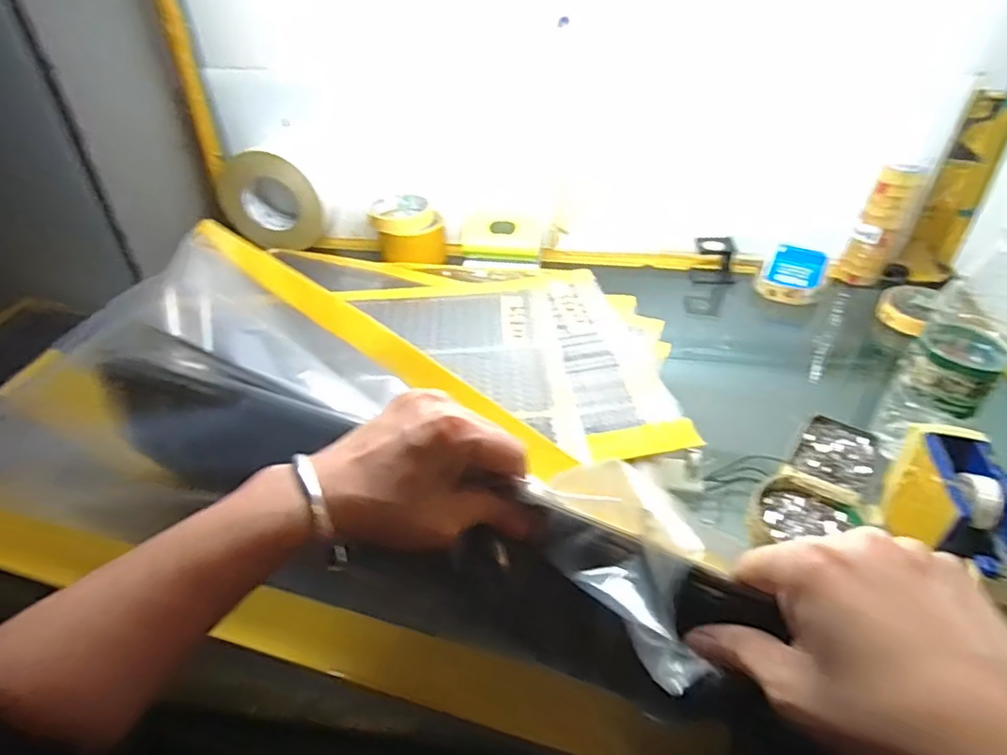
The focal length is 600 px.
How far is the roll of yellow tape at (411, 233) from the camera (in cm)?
82.0
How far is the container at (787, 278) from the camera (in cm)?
72.9
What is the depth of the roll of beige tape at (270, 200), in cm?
83.8
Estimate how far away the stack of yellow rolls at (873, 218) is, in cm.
73.7
